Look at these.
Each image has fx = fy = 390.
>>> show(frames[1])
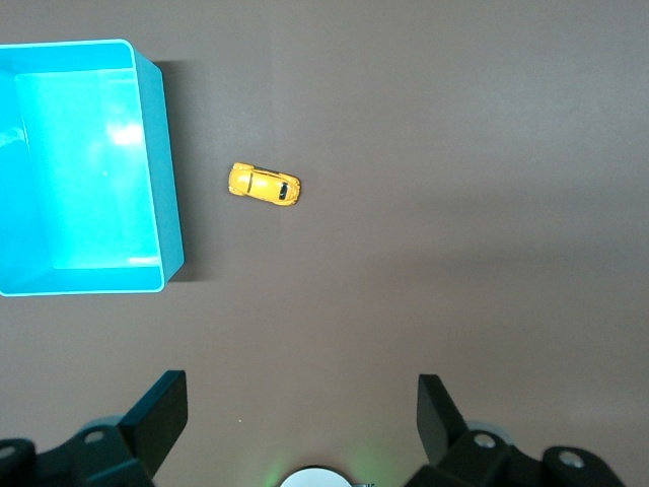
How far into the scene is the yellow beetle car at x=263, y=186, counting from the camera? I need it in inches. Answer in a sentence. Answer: Its depth is about 22.4 inches.
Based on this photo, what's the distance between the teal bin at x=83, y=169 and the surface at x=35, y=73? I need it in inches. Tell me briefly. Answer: approx 5.7 inches
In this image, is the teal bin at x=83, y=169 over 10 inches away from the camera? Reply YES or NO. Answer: YES
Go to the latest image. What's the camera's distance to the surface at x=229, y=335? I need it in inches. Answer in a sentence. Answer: It's 25.9 inches away.
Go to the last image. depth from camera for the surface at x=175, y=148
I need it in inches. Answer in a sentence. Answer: The camera is 23.3 inches from the surface at x=175, y=148.
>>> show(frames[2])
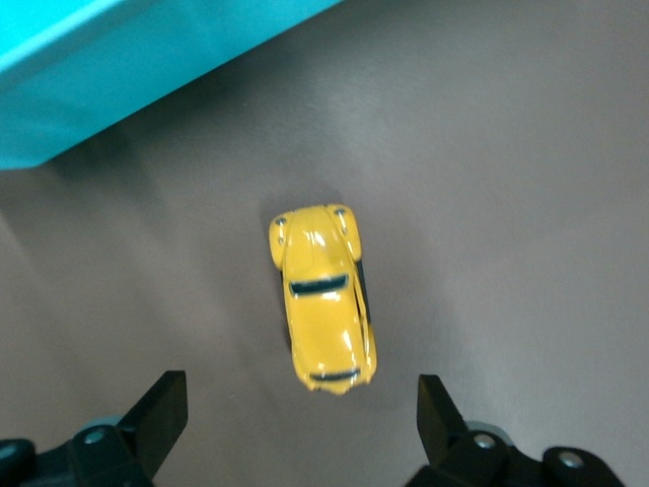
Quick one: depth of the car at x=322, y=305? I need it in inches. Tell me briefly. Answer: Around 7.8 inches.
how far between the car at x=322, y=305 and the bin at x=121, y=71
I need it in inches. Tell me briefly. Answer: About 5.3 inches.
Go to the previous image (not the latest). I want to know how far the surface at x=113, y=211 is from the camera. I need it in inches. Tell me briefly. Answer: Depth: 24.1 inches.
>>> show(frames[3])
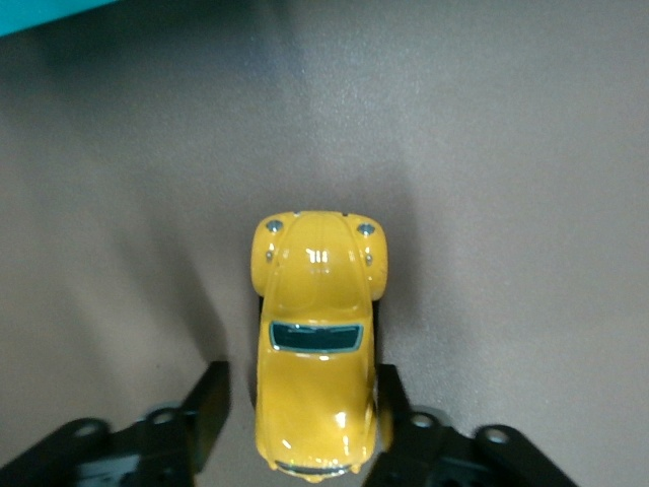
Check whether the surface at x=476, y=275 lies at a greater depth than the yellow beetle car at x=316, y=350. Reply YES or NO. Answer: YES
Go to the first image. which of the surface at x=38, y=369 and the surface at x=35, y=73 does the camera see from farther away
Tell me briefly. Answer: Farther: the surface at x=38, y=369
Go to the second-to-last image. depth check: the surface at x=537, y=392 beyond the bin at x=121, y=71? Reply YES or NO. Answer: YES
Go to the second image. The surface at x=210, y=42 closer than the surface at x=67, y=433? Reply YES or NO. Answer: YES
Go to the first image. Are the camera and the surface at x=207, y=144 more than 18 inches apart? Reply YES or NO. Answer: YES
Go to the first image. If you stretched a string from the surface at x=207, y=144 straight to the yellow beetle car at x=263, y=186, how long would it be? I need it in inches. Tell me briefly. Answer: Roughly 4.4 inches in a straight line.
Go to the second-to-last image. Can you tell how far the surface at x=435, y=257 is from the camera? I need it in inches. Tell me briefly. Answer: Maybe 8.8 inches.
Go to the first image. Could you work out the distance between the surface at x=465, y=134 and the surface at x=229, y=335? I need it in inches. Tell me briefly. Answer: Around 19.3 inches.
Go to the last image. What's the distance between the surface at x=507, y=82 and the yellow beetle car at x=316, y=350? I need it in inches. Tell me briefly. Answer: Looks like 4.5 inches.
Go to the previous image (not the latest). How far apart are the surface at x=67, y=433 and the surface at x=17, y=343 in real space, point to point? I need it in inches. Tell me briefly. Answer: About 2.6 inches apart.
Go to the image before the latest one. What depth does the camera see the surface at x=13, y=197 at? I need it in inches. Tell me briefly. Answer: Close to 8.8 inches.
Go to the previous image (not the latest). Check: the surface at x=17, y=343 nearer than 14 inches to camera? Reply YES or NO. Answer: YES
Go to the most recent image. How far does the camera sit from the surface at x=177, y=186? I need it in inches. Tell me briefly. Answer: Looks like 5.8 inches.
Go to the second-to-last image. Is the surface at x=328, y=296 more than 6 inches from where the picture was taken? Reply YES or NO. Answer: YES
